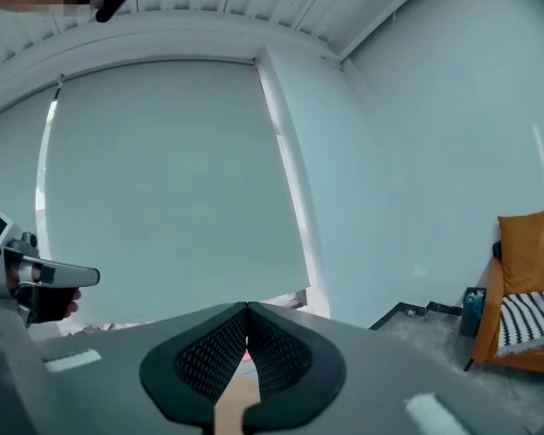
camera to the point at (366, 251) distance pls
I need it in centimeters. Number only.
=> 118.4
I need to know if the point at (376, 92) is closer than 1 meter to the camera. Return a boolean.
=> False
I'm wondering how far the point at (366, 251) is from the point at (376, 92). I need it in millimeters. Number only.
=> 1536
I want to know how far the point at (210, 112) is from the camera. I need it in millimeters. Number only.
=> 1019
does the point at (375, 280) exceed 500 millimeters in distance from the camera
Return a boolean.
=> True
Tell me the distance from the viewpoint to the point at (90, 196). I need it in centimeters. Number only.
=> 65.2
